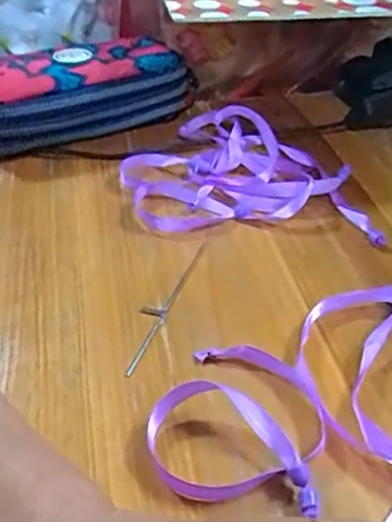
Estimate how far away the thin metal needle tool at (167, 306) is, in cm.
35.8
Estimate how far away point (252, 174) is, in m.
0.433
